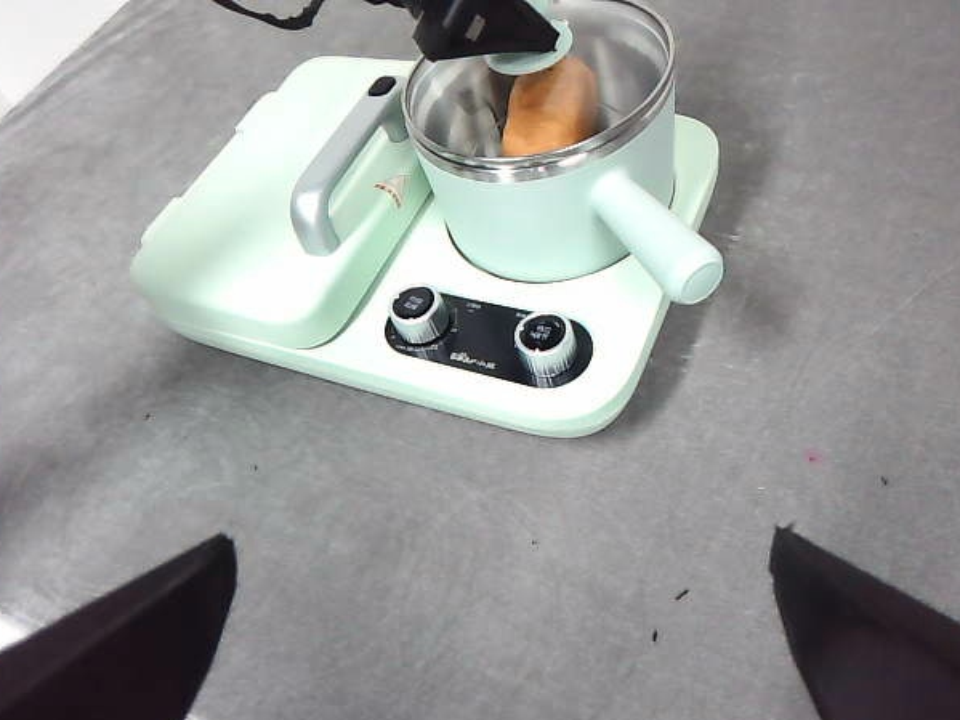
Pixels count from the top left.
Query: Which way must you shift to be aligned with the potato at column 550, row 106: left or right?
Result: Right
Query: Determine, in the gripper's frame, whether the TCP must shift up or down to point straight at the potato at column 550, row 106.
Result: Up
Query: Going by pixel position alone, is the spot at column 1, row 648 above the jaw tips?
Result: No
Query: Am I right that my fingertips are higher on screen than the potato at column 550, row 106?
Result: No
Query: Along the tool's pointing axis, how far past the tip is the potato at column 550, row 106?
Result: 13.3 in
